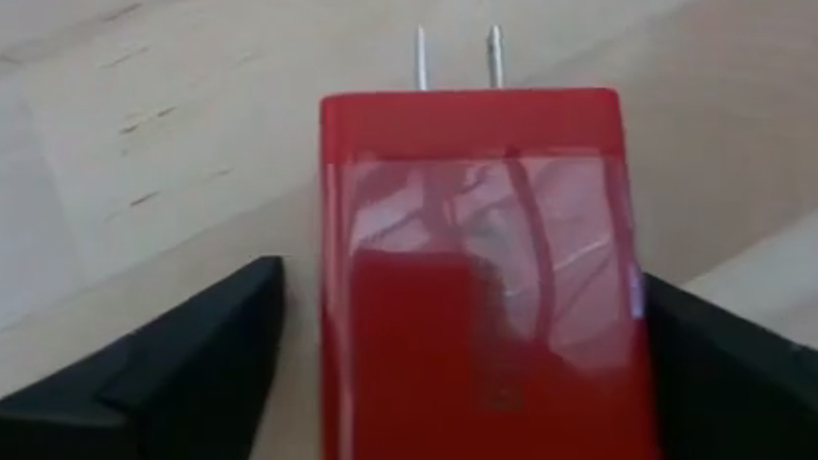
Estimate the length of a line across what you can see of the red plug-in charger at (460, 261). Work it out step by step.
Physical span ≈ 4.0 cm
Endpoints: (323, 266), (633, 256)
Span in pixels = sqrt((633 - 323)^2 + (266 - 256)^2) = 310 px
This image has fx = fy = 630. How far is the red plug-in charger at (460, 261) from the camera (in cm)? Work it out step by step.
Depth = focal length * physical span / span in pixels = 630 * 4.0 / 310 = 8.1 cm
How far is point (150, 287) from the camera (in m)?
0.108
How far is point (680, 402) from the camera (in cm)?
8.1
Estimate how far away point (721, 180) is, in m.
0.114
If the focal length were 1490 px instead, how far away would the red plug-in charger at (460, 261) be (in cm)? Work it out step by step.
Depth = focal length * physical span / span in pixels = 1490 * 4.0 / 310 = 19.2 cm
